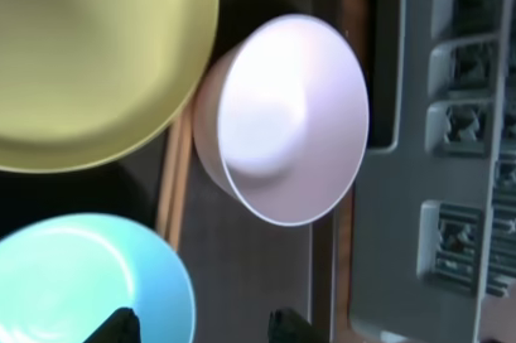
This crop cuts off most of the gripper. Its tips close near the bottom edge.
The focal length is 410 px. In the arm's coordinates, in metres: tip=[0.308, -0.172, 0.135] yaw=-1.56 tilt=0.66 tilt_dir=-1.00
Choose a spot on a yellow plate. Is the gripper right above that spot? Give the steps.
Yellow plate: at (23, 58)
Going straight down, the gripper lands at: (49, 217)
Gap right in the picture: about -0.010 m
Gap up in the picture: about 0.080 m
Picture right, in the arm's axes = (cos(yaw), sin(yaw)) = (cos(-1.56), sin(-1.56)) = (0.011, -1.000)
Picture up, in the arm's axes = (-sin(yaw), cos(yaw)) = (1.000, 0.011)
Move = gap right * picture right + gap up * picture up = -0.010 * (0.011, -1.000) + 0.080 * (1.000, 0.011) = (0.080, 0.011) m
Goal = tip + move = (0.308, -0.172) + (0.080, 0.011) = (0.388, -0.161) m
Distance to move = sqrt(0.080^2 + 0.011^2) = 0.081 m
Lined up (within 0.02 m)? 0.081 >= 0.02, so no
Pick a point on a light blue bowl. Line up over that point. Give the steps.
Light blue bowl: at (81, 265)
Going straight down, the gripper lands at: (49, 217)
Gap right in the picture: about 0.015 m
Gap up in the picture: about -0.027 m
Picture right, in the arm's axes = (cos(yaw), sin(yaw)) = (cos(-1.56), sin(-1.56)) = (0.011, -1.000)
Picture up, in the arm's axes = (-sin(yaw), cos(yaw)) = (1.000, 0.011)
Move = gap right * picture right + gap up * picture up = 0.015 * (0.011, -1.000) + (-0.027) * (1.000, 0.011) = (-0.027, -0.015) m
Goal = tip + move = (0.308, -0.172) + (-0.027, -0.015) = (0.281, -0.187) m
Distance to move = sqrt((-0.027)^2 + (-0.015)^2) = 0.031 m
Lined up before the move (within 0.02 m)? 0.031 >= 0.02, so no
